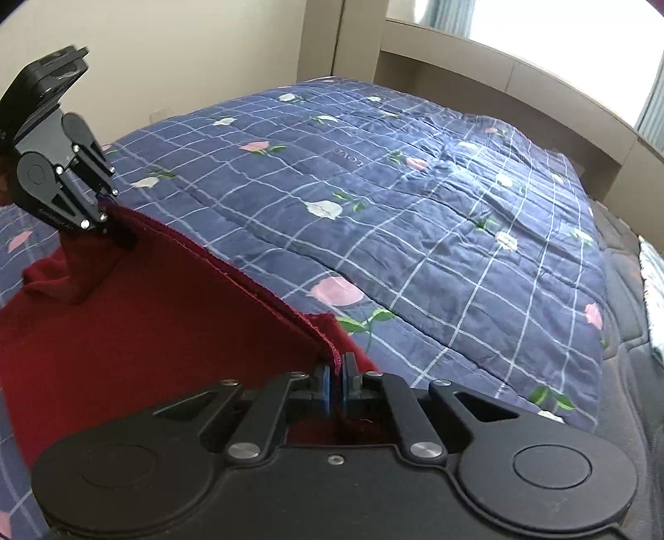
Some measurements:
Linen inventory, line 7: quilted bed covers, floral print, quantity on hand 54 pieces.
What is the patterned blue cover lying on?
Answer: On a bed
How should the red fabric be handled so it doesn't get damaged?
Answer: Grip gently and avoid pulling hard
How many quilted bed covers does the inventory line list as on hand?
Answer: The inventory line lists 54 pieces on hand.
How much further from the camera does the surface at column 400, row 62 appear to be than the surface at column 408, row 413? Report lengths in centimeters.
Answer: Roughly 137.4 centimetres
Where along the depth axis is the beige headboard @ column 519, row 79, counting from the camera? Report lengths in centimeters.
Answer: Roughly 100.3 centimetres
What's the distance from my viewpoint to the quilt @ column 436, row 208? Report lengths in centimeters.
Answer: Roughly 41.7 centimetres
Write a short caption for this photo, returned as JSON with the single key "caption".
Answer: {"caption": "Robot grippers holding a dark red cloth over a bed with a blue floral quilt"}
